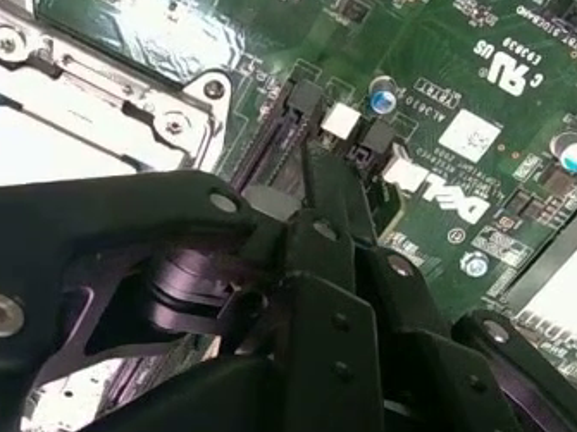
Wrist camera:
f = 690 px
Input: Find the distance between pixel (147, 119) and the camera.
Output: 17.9 cm.
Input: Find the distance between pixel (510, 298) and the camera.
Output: 21.0 cm.
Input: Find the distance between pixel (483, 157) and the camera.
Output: 19.0 cm.
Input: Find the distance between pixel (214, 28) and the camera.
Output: 17.2 cm.
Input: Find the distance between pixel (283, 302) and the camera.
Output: 10.3 cm.
